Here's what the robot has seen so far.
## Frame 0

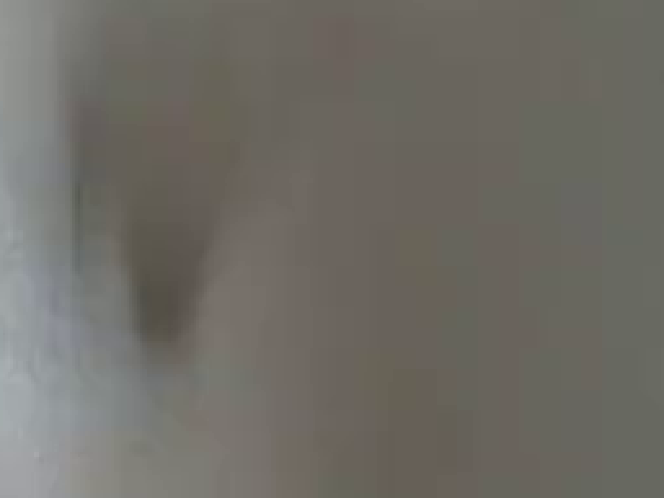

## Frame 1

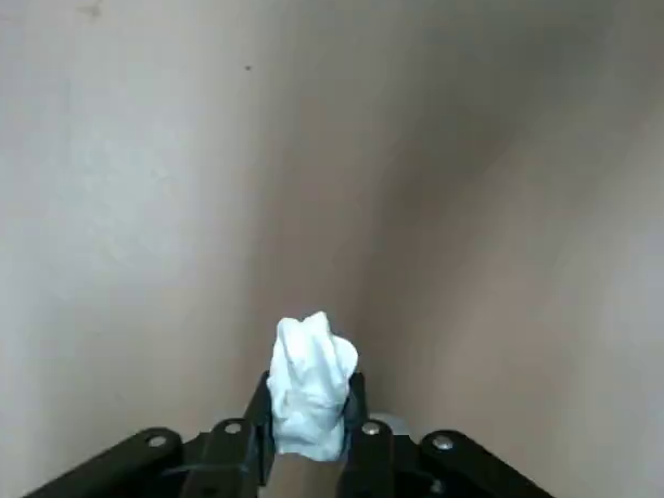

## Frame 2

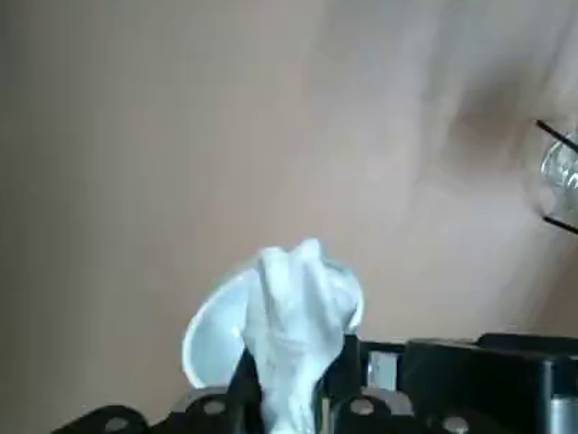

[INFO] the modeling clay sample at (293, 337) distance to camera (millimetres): 136
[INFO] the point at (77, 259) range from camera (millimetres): 381
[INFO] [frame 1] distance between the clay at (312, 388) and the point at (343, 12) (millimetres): 235
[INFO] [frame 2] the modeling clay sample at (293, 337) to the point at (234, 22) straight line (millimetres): 256
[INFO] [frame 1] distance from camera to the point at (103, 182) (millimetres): 287
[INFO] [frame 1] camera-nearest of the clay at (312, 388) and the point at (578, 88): clay at (312, 388)
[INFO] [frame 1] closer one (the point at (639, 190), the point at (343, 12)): point at (343, 12)
